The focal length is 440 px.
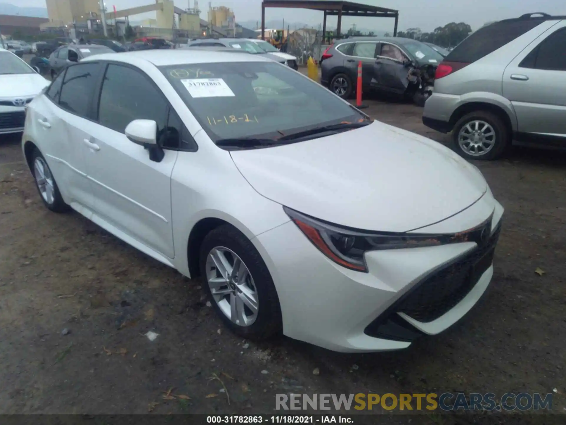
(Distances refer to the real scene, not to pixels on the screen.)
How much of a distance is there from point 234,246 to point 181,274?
1.05m

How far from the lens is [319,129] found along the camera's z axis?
313 centimetres

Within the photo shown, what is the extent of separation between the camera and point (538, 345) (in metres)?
2.70

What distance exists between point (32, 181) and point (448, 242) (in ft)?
17.9

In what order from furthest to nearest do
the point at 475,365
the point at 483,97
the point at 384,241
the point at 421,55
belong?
the point at 421,55 → the point at 483,97 → the point at 475,365 → the point at 384,241

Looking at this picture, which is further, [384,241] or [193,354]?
[193,354]

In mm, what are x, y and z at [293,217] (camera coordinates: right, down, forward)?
(51, 26, 2248)

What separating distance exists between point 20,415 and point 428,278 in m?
2.19

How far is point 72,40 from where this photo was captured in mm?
31294

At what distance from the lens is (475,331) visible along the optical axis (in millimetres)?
2829

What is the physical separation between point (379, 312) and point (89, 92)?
120 inches

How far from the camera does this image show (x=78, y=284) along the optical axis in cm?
343

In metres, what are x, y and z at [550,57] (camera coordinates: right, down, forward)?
(3.28, -1.90, 5.43)

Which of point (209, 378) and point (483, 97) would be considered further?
point (483, 97)

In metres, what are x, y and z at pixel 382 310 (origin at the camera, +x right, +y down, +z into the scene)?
(0.49, 0.48, 2.18)

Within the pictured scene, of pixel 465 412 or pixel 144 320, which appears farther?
pixel 144 320

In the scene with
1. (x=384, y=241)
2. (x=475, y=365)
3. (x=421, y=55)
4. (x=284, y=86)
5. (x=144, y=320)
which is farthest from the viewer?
(x=421, y=55)

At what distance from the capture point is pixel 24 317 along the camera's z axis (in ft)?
10.0

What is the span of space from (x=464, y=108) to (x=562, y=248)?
9.45ft

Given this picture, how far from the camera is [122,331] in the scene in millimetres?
2896

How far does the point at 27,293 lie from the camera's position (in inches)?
131

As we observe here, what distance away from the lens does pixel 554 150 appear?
5769 mm

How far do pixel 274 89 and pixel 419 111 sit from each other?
7817 mm
